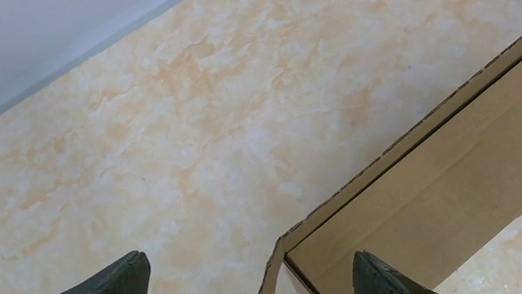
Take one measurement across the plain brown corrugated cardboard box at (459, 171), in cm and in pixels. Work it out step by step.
Actual size ~ 6.8 cm
Edge pixels: (419, 123), (504, 226)
Size in pixels = sqrt((504 - 419)**2 + (226 - 123)**2) = 134 px
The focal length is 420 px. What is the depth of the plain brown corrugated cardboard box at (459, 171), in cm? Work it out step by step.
Depth = focal length * actual size / size in pixels = 420 * 6.8 / 134 = 21.3 cm
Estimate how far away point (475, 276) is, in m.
0.371
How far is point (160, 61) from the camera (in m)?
0.500
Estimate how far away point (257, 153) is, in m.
0.443
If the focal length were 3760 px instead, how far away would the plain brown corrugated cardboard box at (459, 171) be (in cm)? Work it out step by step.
Depth = focal length * actual size / size in pixels = 3760 * 6.8 / 134 = 190.8 cm
